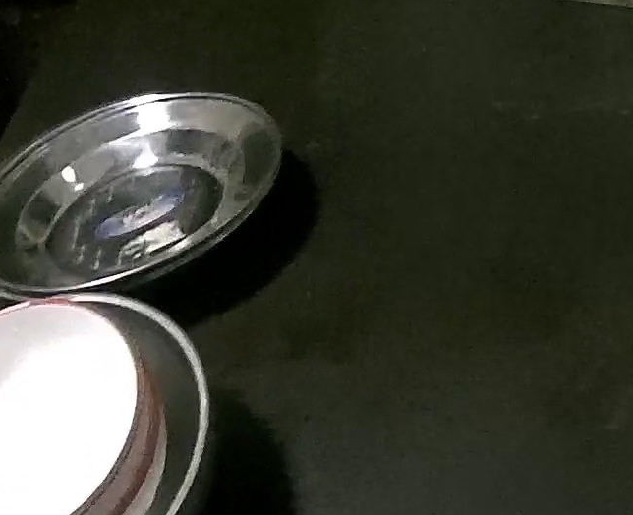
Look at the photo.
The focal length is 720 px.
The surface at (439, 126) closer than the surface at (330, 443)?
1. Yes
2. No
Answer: 2
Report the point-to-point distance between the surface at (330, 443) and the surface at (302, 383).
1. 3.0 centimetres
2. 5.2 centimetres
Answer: 1
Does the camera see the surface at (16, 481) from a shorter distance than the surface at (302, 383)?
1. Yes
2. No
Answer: 1
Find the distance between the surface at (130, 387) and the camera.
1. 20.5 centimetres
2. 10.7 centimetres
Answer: 1
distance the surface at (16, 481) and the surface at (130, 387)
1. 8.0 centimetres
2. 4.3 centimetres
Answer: 2
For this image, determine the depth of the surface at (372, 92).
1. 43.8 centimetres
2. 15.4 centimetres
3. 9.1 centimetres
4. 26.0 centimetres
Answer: 1
